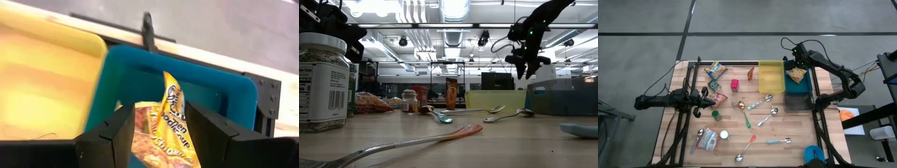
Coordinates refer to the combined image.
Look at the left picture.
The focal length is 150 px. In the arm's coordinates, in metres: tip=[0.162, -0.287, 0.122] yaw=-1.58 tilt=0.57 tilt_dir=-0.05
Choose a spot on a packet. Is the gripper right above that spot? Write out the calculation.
Packet: at (170, 133)
Spot straight below the gripper: (156, 111)
Error right in the picture ≈ 0.016 m
Error up in the picture ≈ -0.025 m
Picture right, in the arm's axes = (cos(yaw), sin(yaw)) = (cos(-1.58), sin(-1.58)) = (-0.009, -1.000)
Picture up, in the arm's axes = (-sin(yaw), cos(yaw)) = (1.000, -0.009)
Move = error right × picture right + error up × picture up = 0.016 × (-0.009, -1.000) + (-0.025) × (1.000, -0.009) = (-0.025, -0.016) m
Goal = tip + move = (0.162, -0.287) + (-0.025, -0.016) = (0.137, -0.303) m
Length of the move = √((-0.025)² + (-0.016)²) = 0.030 m
Lined up (within 0.02 m)? 0.030 ≥ 0.02, so no
